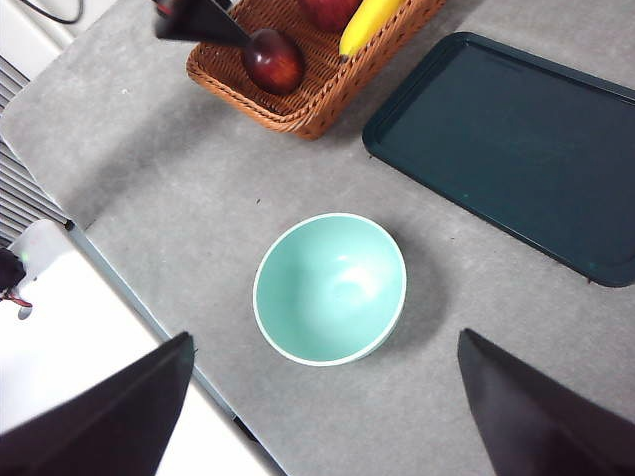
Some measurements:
**what depth is the white ledge at <87, 347> at
Report lengths in centimeters. Round it. Write numbers in words.**
forty-six centimetres

**how far behind the dark flat tray at <517, 138>, depth-wise, is the plum at <275, 59> in centimeters? Round it. Write numbers in words.**
seven centimetres

**Which is more close to camera, the surface at <501, 374> or the teal bowl at <330, 289>?**
the surface at <501, 374>

**At what distance from the camera does the surface at <251, 311> appear in centimeters? Round it. Write numbers in words.**
forty-one centimetres

**25 centimetres — is the surface at <61, 158> closer than that to the camera? Answer yes or no.**
no

